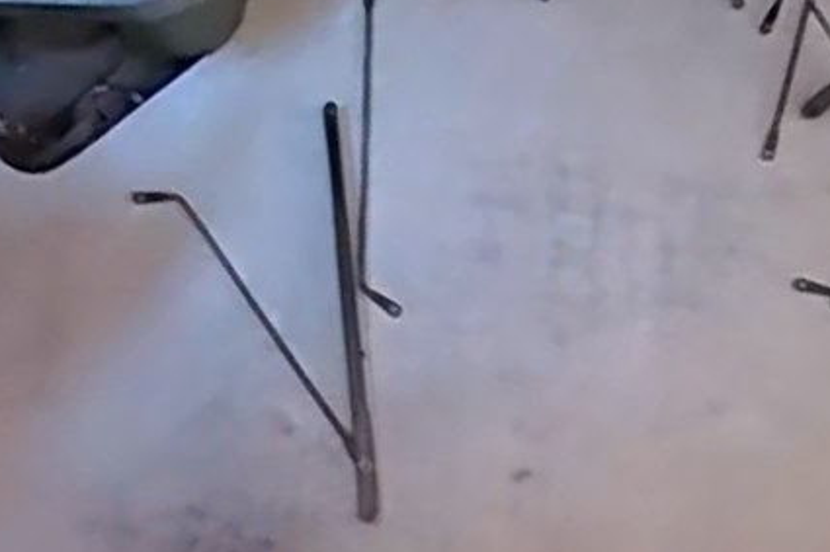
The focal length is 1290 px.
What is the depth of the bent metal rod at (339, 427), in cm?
30.0
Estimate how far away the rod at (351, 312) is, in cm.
30.3
